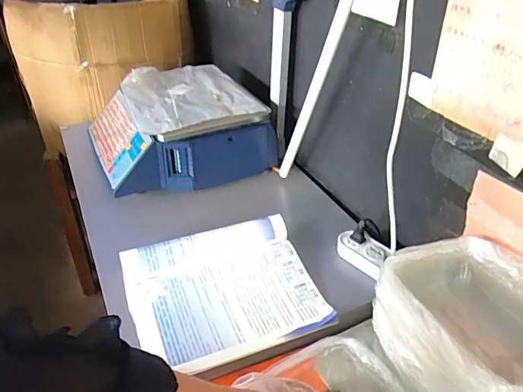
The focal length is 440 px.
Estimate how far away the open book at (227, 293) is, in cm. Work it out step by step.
Edge pixels: (133, 321), (310, 276)
Real span ≈ 30.0 cm
Apparent span = √((310 − 133)² + (321 − 276)²) = 183 px
Distance from the camera = focal length × real span / apparent span = 440 × 30.0 / 183 = 72.1 cm
